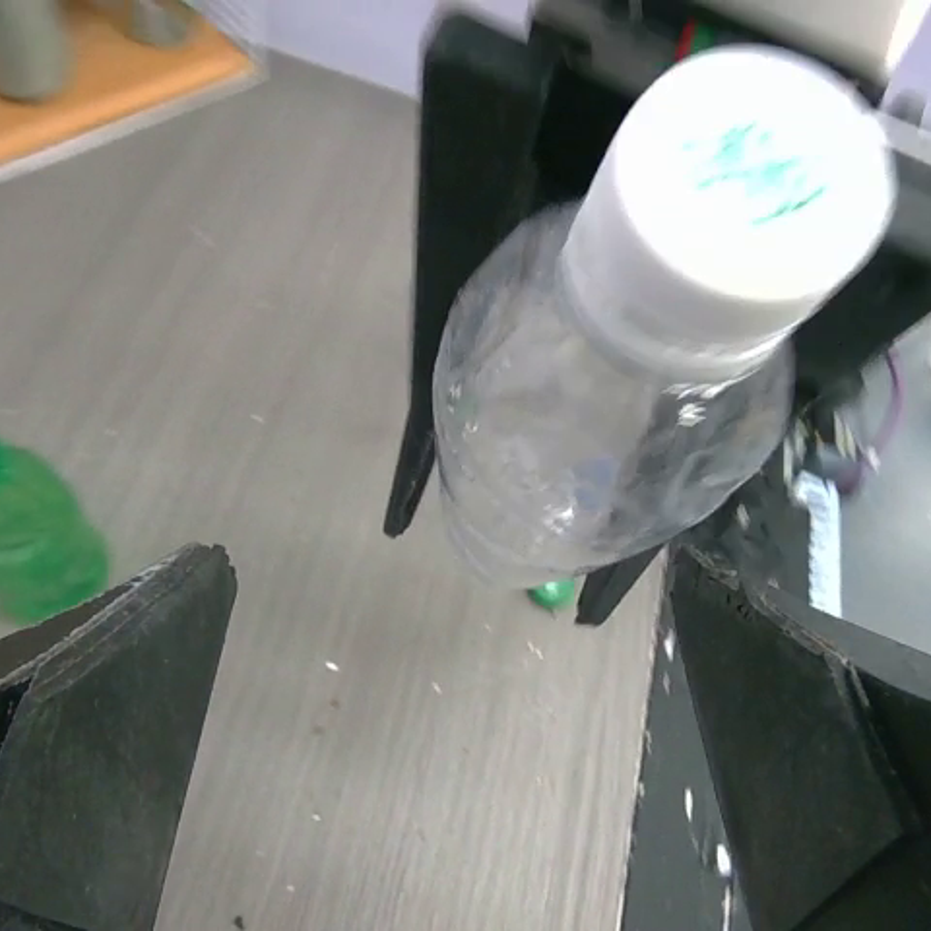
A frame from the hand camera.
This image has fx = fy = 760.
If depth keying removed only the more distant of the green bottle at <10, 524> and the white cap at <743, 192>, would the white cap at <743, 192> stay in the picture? yes
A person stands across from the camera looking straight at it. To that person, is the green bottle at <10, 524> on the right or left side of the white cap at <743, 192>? right
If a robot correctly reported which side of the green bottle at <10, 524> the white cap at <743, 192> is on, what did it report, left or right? right
